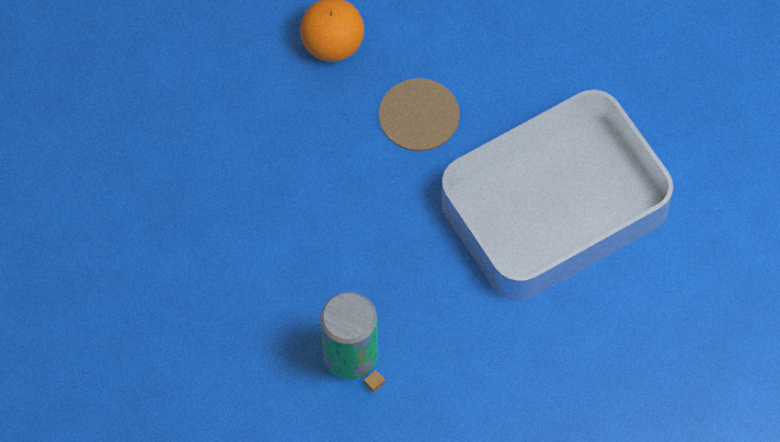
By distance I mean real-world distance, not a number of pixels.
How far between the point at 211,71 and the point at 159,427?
485 millimetres

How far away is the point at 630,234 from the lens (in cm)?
299.6

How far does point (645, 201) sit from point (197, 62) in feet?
1.96

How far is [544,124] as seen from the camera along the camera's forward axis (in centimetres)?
304.9

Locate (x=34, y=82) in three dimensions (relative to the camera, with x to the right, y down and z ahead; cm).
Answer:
(-45.3, -17.6, 312.4)

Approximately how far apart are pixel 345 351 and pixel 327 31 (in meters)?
0.44

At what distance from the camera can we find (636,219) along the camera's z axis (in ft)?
9.74

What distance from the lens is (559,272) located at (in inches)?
116.88

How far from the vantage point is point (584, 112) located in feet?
10.12

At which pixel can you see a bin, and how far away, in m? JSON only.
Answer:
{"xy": [556, 194], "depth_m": 3.047}

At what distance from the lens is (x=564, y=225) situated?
3.03 metres

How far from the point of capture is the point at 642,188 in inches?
120.09

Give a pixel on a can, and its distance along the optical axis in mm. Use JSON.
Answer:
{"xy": [349, 335], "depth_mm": 2840}

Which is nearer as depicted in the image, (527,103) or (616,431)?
(616,431)

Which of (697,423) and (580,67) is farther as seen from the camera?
(580,67)

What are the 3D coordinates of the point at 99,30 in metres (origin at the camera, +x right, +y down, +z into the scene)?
(-0.373, -0.244, 3.155)

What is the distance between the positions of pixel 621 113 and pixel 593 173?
0.280 feet

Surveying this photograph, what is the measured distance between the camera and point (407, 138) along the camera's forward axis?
3081 millimetres
